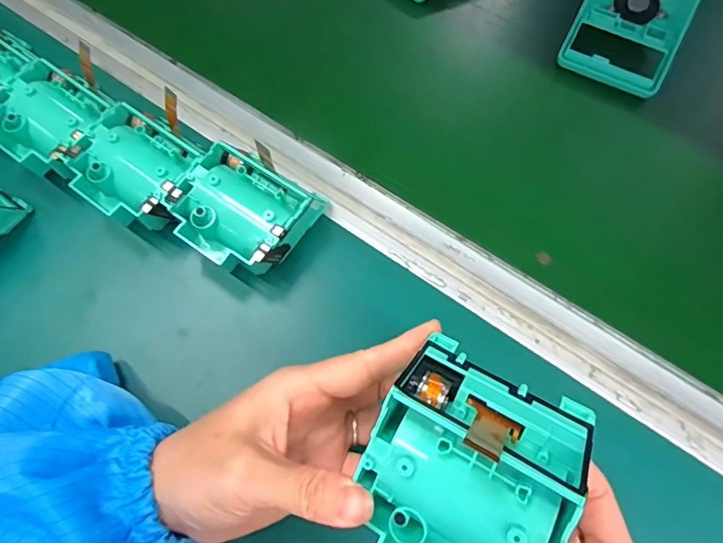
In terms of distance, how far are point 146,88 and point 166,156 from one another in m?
0.107

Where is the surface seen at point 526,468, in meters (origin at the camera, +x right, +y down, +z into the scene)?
(0.056, 0.066, 0.179)

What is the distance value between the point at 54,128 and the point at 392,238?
23.4 centimetres

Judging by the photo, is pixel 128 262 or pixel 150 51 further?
pixel 150 51

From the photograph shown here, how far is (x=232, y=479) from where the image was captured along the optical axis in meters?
0.194

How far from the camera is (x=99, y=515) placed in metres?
0.207

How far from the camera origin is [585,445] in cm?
19.2

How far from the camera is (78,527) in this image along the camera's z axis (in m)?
0.198

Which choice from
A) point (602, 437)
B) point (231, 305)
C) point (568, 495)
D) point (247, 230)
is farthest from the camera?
point (602, 437)

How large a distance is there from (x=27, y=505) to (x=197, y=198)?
6.67 inches

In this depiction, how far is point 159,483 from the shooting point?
21.6 cm

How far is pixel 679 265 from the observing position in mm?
753

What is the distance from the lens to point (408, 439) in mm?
199

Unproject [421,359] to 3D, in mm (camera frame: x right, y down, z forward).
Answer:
(25, 36, 214)

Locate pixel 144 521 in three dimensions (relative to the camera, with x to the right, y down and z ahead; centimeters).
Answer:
(-8.8, 9.9, 21.2)

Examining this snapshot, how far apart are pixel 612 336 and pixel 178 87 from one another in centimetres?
35.4

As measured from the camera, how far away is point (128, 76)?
0.375m

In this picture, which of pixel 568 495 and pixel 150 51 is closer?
pixel 568 495

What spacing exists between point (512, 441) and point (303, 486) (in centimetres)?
8.1

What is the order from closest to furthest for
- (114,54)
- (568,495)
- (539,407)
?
1. (568,495)
2. (539,407)
3. (114,54)

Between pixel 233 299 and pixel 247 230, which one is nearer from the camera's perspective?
pixel 247 230

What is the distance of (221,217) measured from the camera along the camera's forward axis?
0.297 meters

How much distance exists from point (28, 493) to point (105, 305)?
0.461 ft
